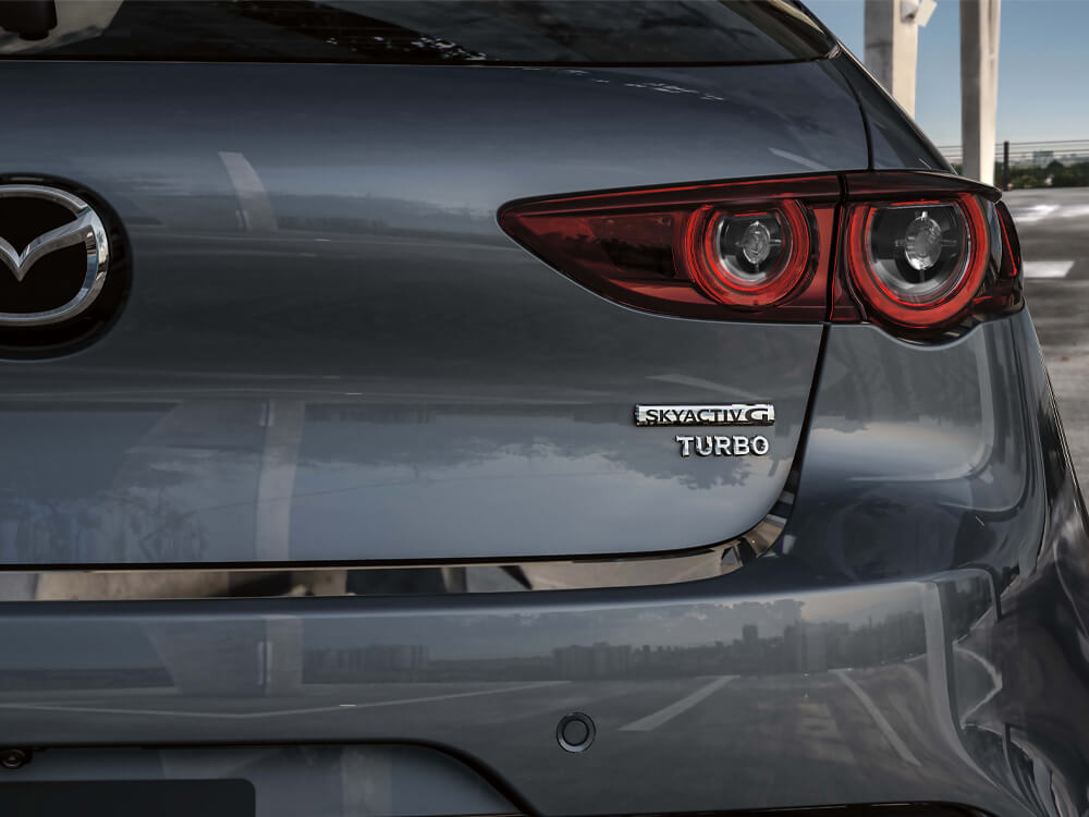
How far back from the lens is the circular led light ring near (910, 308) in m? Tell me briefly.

It's roughly 1.61 metres from the lens.

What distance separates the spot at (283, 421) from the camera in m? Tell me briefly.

Roughly 1.55 metres from the viewpoint.

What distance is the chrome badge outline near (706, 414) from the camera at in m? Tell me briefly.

The depth is 1.57 metres.

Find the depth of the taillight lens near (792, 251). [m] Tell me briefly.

Somewhere near 1.62 metres.

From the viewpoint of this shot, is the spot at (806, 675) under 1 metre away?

no

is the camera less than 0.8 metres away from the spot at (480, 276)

no

